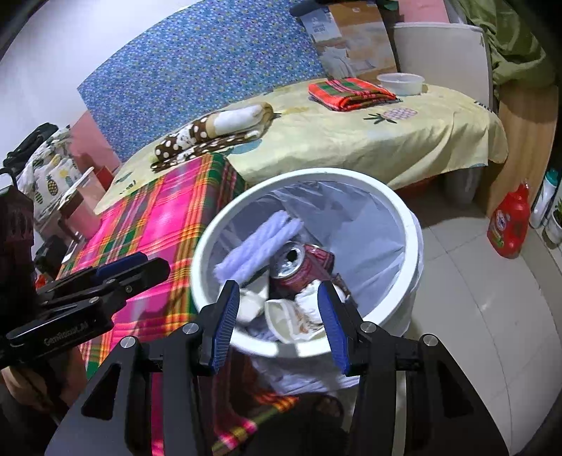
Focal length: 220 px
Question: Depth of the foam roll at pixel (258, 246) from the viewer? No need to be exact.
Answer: 9 inches

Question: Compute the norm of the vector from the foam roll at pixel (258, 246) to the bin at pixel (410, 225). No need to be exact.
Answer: 6 inches

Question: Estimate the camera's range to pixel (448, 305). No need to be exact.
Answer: 20 inches

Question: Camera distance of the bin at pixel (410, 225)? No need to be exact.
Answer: 7 inches

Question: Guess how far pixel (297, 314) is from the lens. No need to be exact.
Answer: 8 inches

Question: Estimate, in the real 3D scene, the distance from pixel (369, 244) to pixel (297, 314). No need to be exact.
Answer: 5 inches

